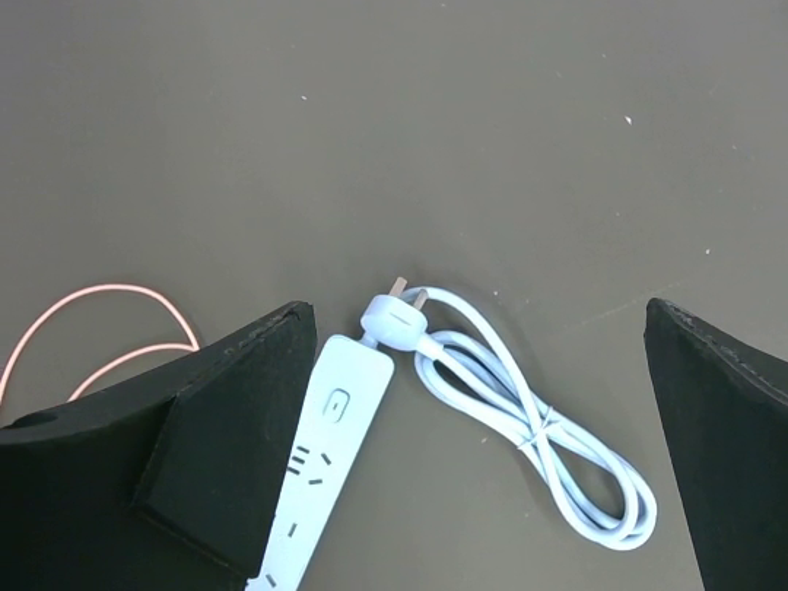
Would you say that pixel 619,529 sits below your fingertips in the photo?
Yes
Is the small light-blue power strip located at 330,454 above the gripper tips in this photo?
No
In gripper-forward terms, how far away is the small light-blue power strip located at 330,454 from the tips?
Approximately 0.034 m
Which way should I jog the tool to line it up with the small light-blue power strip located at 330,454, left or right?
Left
